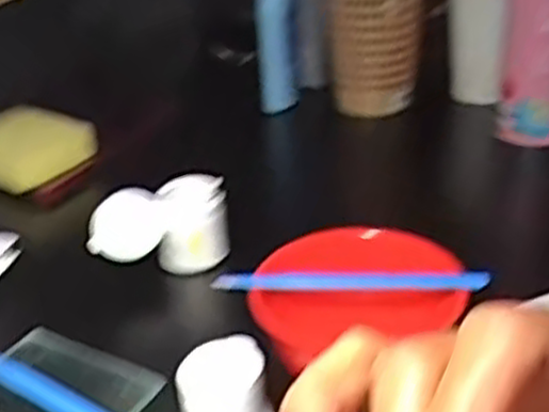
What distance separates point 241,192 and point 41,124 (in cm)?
29.6

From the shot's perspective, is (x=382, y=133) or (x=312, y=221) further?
(x=312, y=221)

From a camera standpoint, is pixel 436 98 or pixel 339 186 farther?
pixel 339 186

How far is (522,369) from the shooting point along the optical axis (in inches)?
7.51

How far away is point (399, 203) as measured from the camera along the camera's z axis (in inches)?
32.79

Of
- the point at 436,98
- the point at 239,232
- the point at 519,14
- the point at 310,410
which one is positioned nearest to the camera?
the point at 310,410

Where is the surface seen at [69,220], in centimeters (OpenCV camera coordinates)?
(-17.7, 1.2, 71.3)

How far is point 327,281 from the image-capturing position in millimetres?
445

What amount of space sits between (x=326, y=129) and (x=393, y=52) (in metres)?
0.11

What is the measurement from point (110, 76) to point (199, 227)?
37.2 cm

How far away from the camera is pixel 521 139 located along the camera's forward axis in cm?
69.1

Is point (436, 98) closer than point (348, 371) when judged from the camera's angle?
No

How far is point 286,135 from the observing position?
0.86 m

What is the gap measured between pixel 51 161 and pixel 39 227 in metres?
0.07

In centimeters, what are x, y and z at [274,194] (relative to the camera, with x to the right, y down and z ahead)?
(0.0, -1.2, 91.1)

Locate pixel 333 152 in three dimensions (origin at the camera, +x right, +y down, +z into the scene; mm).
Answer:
(58, -53, 825)

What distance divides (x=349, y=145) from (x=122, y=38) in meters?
0.26

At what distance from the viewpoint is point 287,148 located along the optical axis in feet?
2.86

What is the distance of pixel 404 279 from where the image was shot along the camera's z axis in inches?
17.34

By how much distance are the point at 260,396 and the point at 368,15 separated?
16.96 inches

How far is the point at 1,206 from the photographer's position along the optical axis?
27.41 inches

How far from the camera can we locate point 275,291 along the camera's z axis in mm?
447

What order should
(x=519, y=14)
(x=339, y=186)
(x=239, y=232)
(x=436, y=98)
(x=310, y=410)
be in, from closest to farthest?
(x=310, y=410) → (x=519, y=14) → (x=436, y=98) → (x=339, y=186) → (x=239, y=232)
